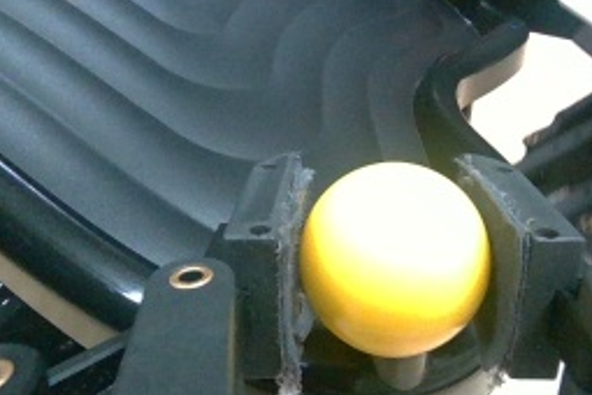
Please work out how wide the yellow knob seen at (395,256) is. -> About 1.3 in
